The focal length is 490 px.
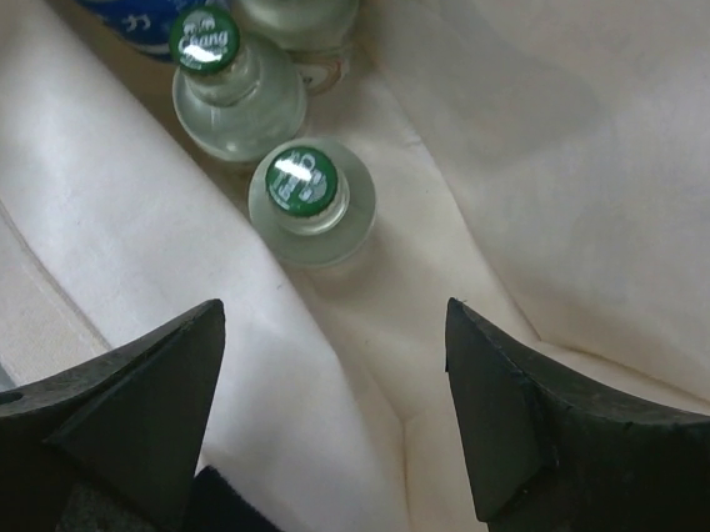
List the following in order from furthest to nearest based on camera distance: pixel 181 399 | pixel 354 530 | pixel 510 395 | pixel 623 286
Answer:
pixel 623 286 → pixel 354 530 → pixel 181 399 → pixel 510 395

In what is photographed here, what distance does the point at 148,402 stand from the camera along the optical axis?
0.096m

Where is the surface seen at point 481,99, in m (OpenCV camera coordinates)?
(0.067, -0.088, 0.257)

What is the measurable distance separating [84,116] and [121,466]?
13.9 centimetres

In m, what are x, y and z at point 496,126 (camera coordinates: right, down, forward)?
(0.077, -0.076, 0.266)

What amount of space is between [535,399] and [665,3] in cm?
13.3

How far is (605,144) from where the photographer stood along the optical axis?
20.2cm

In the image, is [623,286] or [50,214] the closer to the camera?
[50,214]

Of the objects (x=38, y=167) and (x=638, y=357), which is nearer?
(x=38, y=167)

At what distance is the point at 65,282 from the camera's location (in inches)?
6.34

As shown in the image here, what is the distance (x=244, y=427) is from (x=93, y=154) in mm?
110

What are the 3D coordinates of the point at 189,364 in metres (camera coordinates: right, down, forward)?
(-0.040, 0.024, 0.119)

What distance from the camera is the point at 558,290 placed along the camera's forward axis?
0.264 m

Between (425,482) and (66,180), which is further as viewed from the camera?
(425,482)

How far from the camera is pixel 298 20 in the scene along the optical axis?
23.5 cm

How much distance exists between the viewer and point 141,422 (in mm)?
93

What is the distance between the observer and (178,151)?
19.4 centimetres

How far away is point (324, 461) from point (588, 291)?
0.149m

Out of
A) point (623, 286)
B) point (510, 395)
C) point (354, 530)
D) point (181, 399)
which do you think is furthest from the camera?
point (623, 286)

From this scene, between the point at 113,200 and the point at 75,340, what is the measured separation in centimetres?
5.0

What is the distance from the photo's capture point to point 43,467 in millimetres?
64

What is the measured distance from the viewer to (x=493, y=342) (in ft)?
0.350

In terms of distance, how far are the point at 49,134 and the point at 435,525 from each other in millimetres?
229
